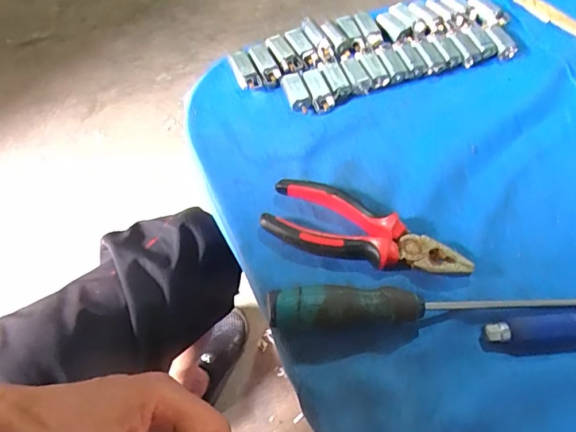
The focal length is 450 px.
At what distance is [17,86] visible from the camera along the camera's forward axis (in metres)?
1.269

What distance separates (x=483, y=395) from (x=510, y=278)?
0.308 feet

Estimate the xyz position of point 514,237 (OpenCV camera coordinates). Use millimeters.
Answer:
(181, 17, 360)

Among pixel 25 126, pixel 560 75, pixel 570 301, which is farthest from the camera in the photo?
pixel 25 126

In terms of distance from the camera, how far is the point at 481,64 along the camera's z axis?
0.449 meters

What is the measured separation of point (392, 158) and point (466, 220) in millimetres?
81

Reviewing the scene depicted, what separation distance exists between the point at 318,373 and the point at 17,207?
1230 millimetres

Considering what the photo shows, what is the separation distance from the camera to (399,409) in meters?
0.290

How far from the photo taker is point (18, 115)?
123.7 cm

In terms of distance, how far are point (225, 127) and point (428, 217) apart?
0.190 metres

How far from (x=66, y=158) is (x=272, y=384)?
2.684 ft

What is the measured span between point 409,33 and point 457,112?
0.345 ft

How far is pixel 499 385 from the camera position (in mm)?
300

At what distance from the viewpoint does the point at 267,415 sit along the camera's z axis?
0.870 metres

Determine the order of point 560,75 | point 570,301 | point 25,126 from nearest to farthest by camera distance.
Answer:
point 570,301 < point 560,75 < point 25,126

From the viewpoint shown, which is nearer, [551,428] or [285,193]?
[551,428]

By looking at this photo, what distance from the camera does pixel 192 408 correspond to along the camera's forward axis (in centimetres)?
26.2

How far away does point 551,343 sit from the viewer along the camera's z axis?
0.311m

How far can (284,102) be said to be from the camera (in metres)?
0.415

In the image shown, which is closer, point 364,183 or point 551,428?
point 551,428

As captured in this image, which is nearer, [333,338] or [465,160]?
[333,338]

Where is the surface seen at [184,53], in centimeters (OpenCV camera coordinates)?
(-30.4, -47.9, 133.1)

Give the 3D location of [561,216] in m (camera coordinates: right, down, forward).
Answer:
(0.223, 0.000, 0.369)
